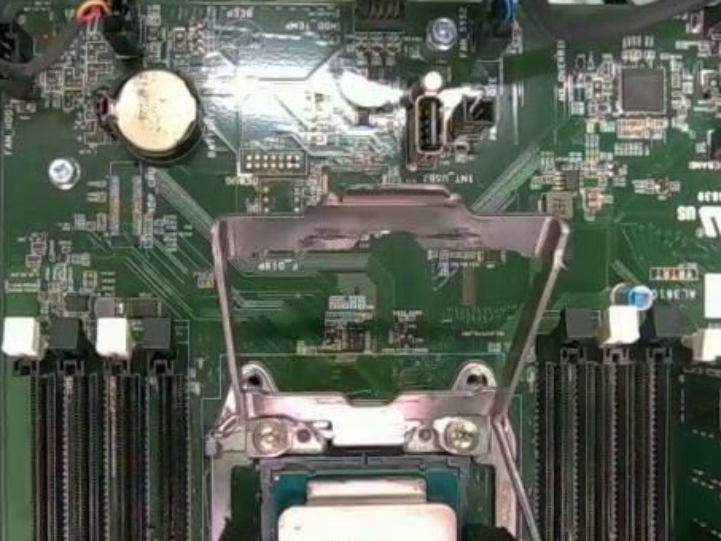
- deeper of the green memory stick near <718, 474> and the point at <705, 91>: point at <705, 91>
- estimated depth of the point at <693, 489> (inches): 6
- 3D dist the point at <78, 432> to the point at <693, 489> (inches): 6
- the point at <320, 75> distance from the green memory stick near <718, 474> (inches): 5
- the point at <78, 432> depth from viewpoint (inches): 6
